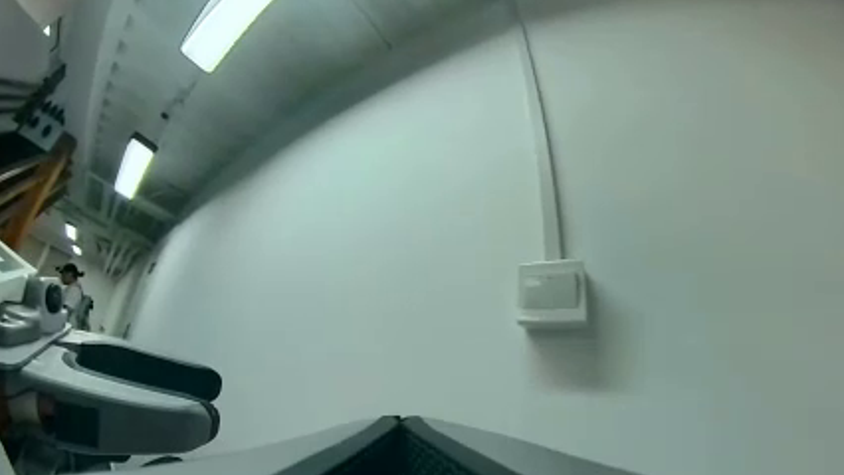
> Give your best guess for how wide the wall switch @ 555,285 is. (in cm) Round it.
8 cm
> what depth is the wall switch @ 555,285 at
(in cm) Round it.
35 cm
